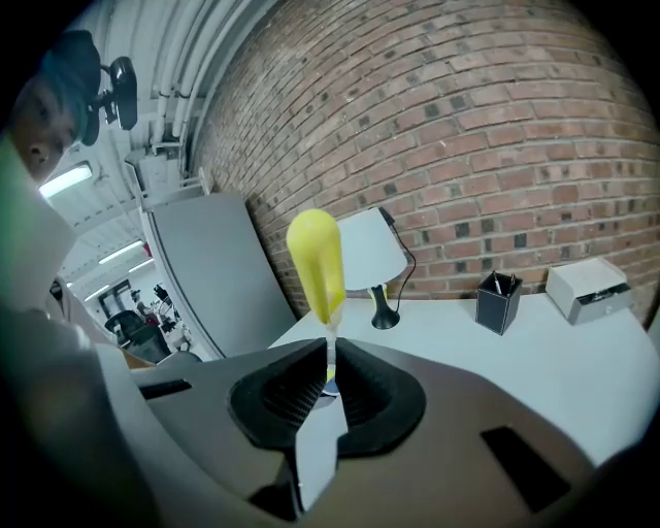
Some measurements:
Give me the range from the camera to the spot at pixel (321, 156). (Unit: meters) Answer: Depth: 0.523 m.
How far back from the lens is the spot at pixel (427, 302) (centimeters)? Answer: That's 49.6 cm.
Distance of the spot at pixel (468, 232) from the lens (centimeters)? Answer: It's 36.6 cm away.
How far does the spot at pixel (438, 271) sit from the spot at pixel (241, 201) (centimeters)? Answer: Approximately 103.8 cm.
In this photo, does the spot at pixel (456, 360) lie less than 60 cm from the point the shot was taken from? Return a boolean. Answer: True
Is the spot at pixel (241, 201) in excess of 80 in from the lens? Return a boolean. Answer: False
